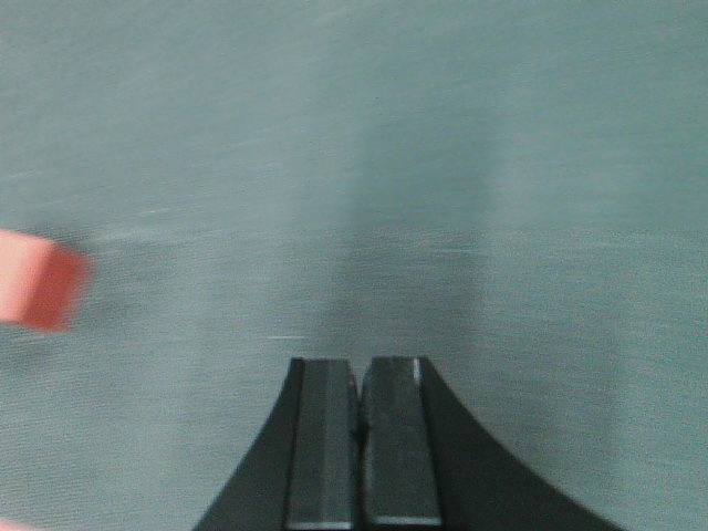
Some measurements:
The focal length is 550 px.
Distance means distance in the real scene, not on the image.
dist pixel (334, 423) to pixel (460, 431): 20mm
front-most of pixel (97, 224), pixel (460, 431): pixel (460, 431)
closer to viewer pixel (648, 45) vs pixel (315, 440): pixel (315, 440)
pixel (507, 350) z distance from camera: 222mm
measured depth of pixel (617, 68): 252mm
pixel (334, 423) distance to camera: 91mm
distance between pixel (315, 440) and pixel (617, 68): 236mm
